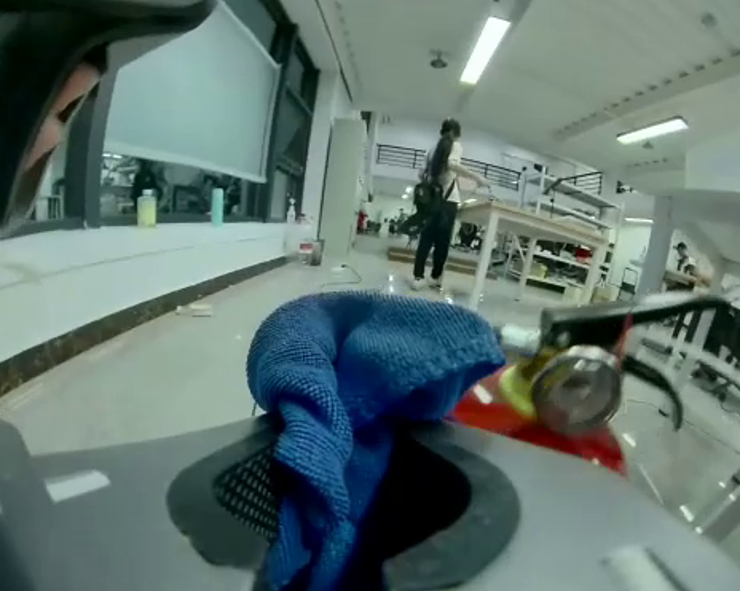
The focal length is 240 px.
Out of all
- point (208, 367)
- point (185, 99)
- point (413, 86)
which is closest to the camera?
point (208, 367)

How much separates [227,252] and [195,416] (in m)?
1.05

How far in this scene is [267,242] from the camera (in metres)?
1.72

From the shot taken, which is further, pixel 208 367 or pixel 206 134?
pixel 206 134

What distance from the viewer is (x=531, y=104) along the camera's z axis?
2.49 meters

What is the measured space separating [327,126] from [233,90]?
4.680ft

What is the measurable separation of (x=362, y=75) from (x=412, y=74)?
704mm

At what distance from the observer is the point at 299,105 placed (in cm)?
219.8

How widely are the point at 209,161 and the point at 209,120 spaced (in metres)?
0.28

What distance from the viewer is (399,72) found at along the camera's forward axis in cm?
256.3

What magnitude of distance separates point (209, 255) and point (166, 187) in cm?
51.4

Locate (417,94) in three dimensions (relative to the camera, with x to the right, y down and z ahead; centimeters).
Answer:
(76.3, -302.9, 305.0)

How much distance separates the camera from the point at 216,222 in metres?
1.14

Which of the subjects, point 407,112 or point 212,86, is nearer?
point 212,86

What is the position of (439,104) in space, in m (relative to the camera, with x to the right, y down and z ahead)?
(1.143, -3.003, 3.209)

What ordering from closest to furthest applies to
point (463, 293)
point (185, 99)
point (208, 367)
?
point (208, 367)
point (185, 99)
point (463, 293)

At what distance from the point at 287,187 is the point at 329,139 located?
0.78 meters

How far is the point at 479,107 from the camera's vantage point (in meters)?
2.97

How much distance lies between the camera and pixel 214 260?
45.68 inches

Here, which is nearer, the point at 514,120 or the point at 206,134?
the point at 206,134

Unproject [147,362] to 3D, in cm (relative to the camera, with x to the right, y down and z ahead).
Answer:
(-69.2, 21.4, 57.2)

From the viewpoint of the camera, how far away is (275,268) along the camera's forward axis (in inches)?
76.44

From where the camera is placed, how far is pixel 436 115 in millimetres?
3585
